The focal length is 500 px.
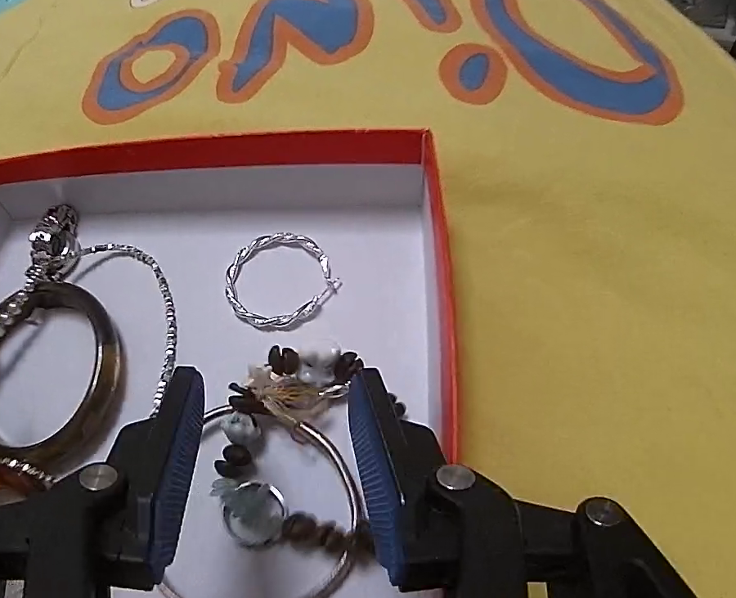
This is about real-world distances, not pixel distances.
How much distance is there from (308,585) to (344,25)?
273mm

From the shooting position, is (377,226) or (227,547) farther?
(377,226)

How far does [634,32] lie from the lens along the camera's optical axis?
270mm

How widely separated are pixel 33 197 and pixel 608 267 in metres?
0.244

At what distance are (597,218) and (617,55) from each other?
0.141 meters

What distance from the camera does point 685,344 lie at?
6.15 inches

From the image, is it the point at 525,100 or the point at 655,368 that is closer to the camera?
the point at 655,368

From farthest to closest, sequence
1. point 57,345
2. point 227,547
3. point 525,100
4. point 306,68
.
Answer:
point 306,68, point 525,100, point 57,345, point 227,547

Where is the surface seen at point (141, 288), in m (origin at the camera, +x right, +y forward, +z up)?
(-0.087, 0.181, 0.003)

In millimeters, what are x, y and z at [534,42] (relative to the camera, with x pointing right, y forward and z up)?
(101, 251, 141)

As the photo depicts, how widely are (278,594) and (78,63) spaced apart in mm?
326

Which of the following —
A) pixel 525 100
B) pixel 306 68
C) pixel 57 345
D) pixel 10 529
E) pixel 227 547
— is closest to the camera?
pixel 10 529

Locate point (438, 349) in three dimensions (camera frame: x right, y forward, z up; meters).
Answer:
(0.020, 0.143, -0.014)

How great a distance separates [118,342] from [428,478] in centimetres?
13.0

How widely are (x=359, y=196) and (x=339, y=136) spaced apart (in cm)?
2.7

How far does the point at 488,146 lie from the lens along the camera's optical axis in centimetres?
20.4

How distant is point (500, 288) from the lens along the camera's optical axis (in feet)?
0.564

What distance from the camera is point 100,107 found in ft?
0.776

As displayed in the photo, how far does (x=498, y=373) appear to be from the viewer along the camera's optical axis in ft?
0.512

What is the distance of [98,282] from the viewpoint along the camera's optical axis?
0.596 ft

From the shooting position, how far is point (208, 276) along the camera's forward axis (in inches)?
7.22

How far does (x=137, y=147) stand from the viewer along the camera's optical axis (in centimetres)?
17.2

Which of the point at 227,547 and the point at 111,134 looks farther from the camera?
the point at 111,134
